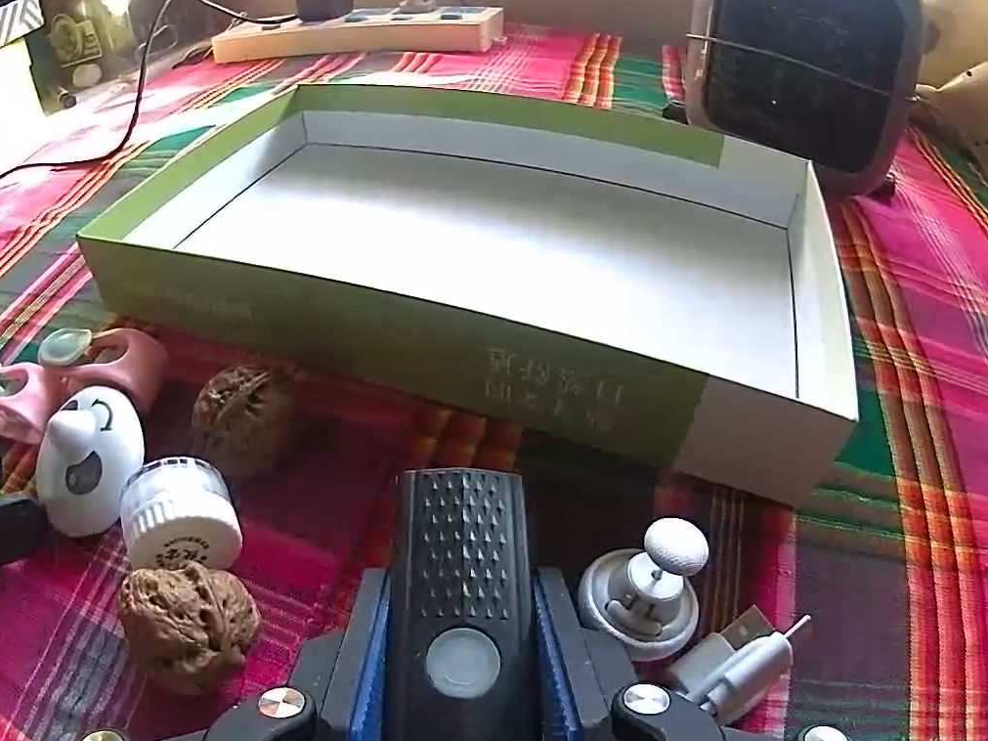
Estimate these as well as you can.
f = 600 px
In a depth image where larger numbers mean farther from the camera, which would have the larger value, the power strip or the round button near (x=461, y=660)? the power strip
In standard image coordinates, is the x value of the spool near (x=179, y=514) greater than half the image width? no
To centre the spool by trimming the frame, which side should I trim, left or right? right
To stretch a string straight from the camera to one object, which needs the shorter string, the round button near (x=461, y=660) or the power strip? the round button
